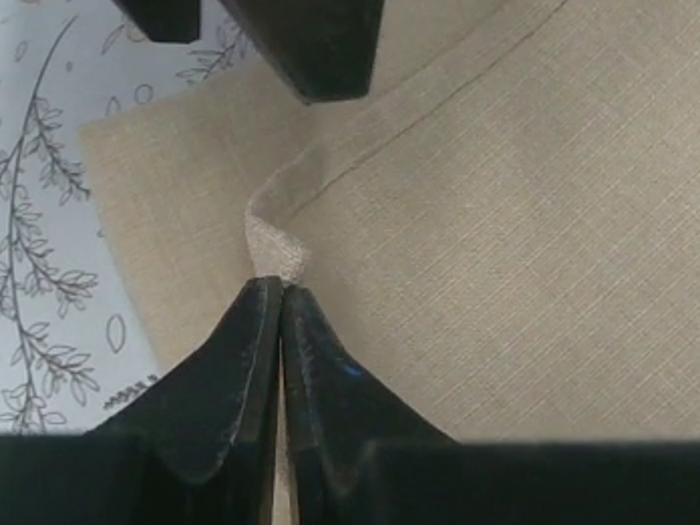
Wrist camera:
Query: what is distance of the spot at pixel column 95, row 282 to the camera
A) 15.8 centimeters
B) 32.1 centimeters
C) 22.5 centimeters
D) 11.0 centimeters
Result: C)
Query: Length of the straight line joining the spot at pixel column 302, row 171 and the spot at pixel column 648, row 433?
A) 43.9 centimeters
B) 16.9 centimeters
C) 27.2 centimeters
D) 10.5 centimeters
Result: D)
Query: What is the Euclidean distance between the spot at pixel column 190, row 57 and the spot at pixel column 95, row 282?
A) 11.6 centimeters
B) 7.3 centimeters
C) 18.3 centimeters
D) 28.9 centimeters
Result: B)
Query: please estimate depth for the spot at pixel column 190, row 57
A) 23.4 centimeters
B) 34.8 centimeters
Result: A)
